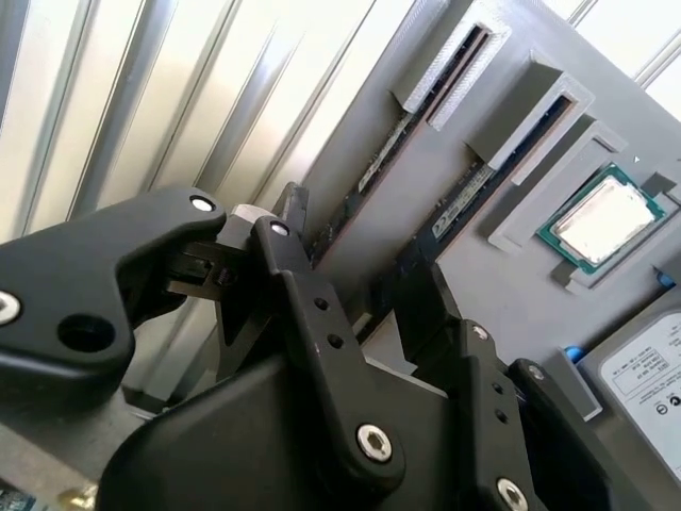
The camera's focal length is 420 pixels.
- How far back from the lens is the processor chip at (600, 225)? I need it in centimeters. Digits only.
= 16.8
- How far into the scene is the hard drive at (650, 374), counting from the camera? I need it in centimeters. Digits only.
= 18.6
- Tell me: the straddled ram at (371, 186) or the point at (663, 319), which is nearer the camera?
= straddled ram at (371, 186)
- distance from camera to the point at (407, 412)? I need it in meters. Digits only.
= 0.081
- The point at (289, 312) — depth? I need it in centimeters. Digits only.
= 8.4
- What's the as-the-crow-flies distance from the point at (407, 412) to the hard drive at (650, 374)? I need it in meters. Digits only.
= 0.166
